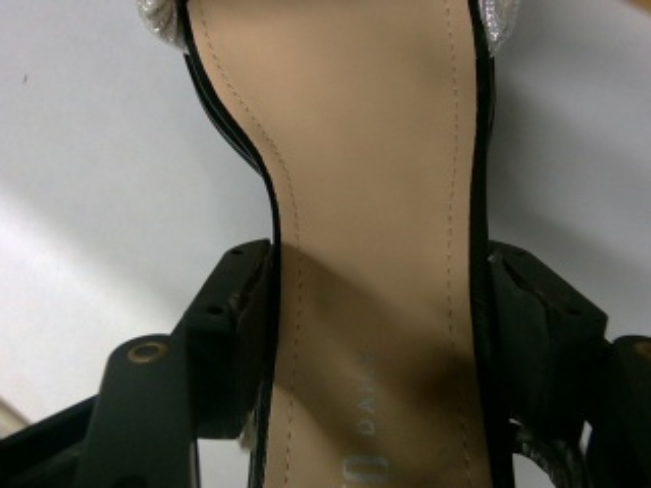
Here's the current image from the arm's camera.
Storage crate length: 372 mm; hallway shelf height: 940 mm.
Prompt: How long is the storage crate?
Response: 372 mm

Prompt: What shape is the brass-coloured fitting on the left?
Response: It is a round ring.

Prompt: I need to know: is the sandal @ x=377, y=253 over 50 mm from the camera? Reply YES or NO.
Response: YES

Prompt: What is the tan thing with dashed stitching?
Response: The insole of a shoe

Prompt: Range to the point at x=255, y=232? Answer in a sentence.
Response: The range from the camera to the point at x=255, y=232 is 163 mm.

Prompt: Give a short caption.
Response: A black gripper holds a shoe with a tan insole above a pale surface.

